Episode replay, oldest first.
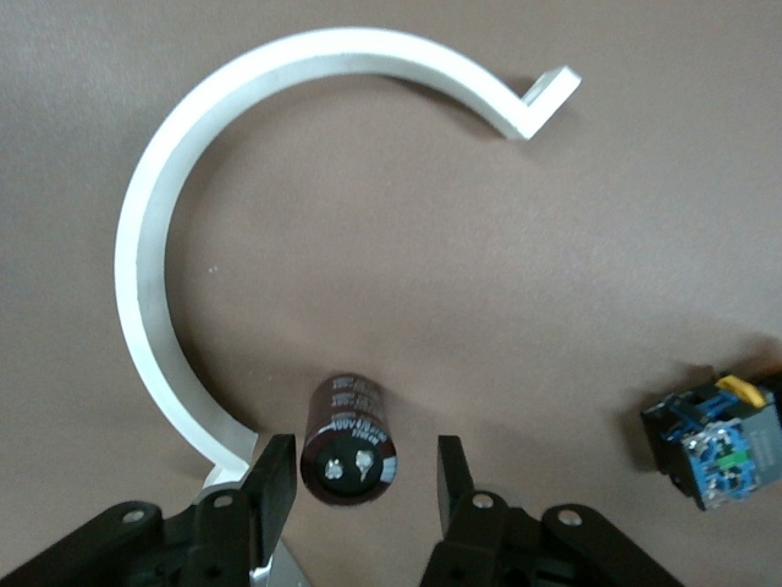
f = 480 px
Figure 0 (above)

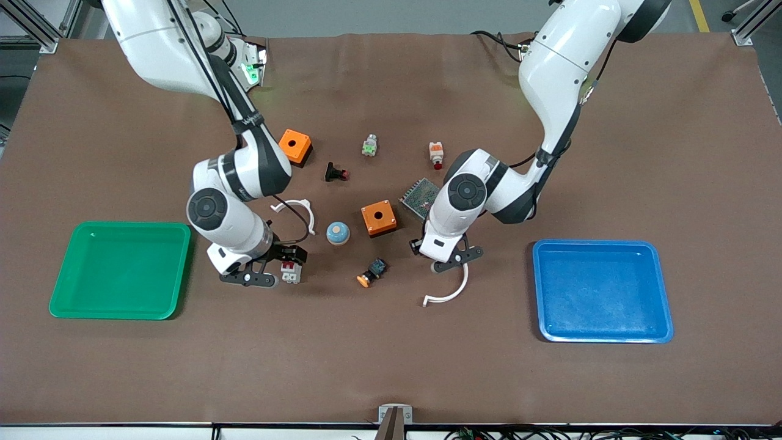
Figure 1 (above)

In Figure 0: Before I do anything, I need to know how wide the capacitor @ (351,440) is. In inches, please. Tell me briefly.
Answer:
I'd say 1.1 in.
